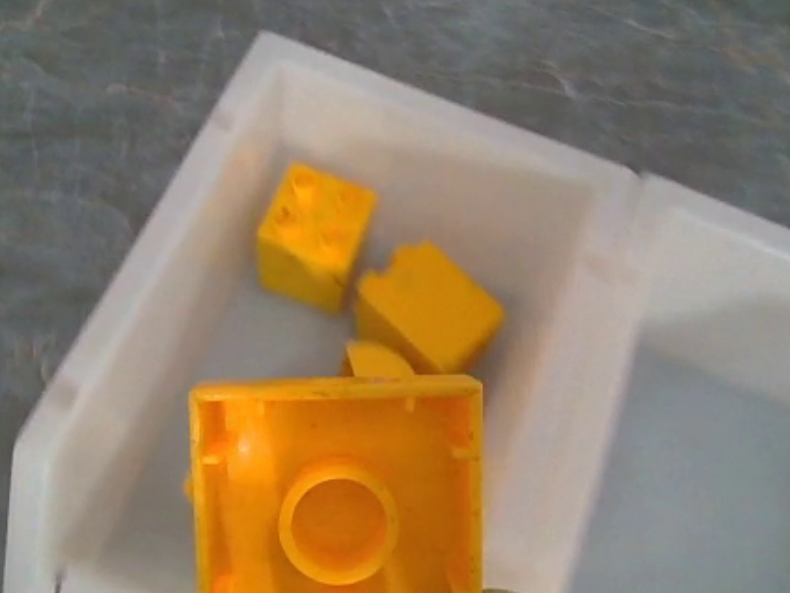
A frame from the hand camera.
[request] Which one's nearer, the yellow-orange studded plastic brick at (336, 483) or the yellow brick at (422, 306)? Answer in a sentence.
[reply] Weighing the yellow-orange studded plastic brick at (336, 483) against the yellow brick at (422, 306) for camera distance, the nearer is the yellow-orange studded plastic brick.
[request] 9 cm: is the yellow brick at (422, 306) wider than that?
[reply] no
